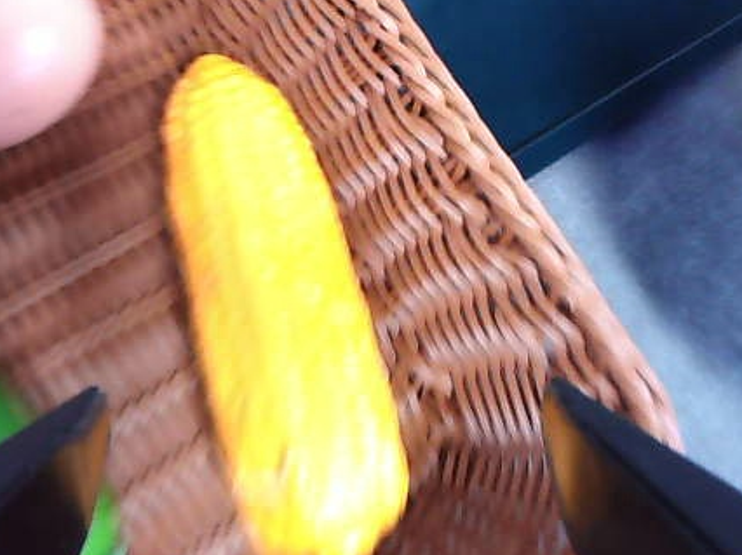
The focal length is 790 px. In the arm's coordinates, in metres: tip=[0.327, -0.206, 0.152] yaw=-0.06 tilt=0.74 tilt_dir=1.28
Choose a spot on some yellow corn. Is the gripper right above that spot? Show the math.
Yellow corn: at (281, 371)
Where the gripper would land: (271, 441)
Offset right in the picture ≈ 0.002 m
Offset up in the picture ≈ 0.016 m
Picture right, in the arm's axes = (cos(yaw), sin(yaw)) = (cos(-0.06), sin(-0.06)) = (0.998, -0.060)
Picture up, in the arm's axes = (-sin(yaw), cos(yaw)) = (0.060, 0.998)
Move = offset right * picture right + offset up * picture up = 0.002 * (0.998, -0.060) + 0.016 * (0.060, 0.998) = (0.003, 0.016) m
New position = tip + move = (0.327, -0.206) + (0.003, 0.016) = (0.330, -0.190) m
Length of the move = sqrt(0.003^2 + 0.016^2) = 0.016 m
Lined up (within 0.02 m)? 0.016 < 0.02, so yes
